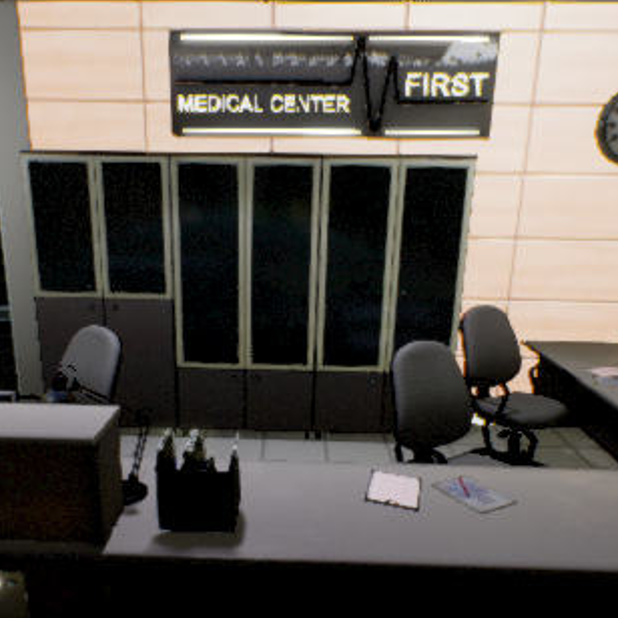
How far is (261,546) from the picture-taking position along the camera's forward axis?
7.11 feet

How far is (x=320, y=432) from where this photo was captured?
5.19m

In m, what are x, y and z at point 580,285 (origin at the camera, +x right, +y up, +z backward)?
(2.23, 0.15, -5.55)

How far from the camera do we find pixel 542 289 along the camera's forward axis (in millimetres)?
5554

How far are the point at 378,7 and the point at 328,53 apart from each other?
19.1 inches

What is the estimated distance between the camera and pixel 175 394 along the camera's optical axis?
5076 millimetres

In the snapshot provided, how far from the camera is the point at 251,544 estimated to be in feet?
7.15

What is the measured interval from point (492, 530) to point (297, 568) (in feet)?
2.46

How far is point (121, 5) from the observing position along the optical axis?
5.11 m

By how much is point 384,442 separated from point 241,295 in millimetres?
1671

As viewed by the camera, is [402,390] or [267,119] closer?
[402,390]

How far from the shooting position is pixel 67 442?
2.00 meters

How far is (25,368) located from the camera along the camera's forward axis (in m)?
5.55

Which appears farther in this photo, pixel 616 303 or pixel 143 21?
pixel 616 303

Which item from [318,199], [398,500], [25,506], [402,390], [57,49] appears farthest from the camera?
[57,49]

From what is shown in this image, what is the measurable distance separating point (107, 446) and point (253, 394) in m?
2.92

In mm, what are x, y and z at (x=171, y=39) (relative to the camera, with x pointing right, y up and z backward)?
(-1062, 1993, -5115)

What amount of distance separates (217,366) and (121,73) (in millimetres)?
2389

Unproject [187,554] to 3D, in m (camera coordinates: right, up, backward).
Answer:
(-0.42, -0.85, -2.10)

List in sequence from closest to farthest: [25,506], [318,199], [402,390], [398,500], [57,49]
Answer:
[25,506], [398,500], [402,390], [318,199], [57,49]

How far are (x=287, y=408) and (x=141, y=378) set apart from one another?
47.3 inches

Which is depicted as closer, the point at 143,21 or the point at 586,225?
the point at 143,21

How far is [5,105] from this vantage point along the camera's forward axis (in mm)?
5184
